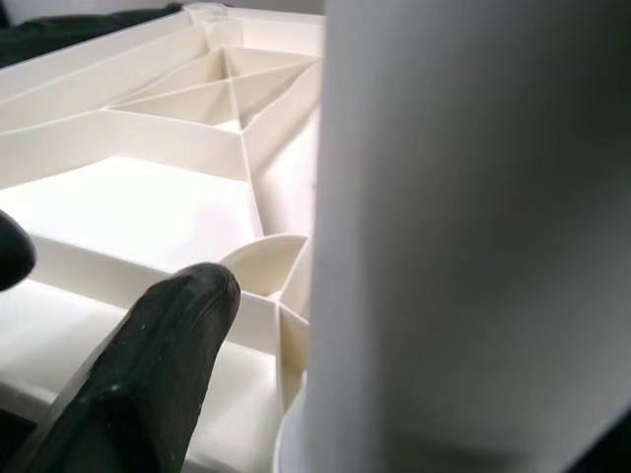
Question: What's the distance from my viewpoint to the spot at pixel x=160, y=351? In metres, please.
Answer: Approximately 0.060 metres.

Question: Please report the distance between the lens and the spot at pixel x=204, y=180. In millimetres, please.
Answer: Approximately 224 millimetres.

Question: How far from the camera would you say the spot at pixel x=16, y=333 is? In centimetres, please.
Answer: Approximately 13.6 centimetres.

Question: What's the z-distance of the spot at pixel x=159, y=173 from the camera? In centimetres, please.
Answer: Approximately 23.1 centimetres.

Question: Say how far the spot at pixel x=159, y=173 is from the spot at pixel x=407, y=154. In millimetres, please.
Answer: Approximately 193 millimetres.

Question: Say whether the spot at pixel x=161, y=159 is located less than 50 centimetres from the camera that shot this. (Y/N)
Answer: Y.

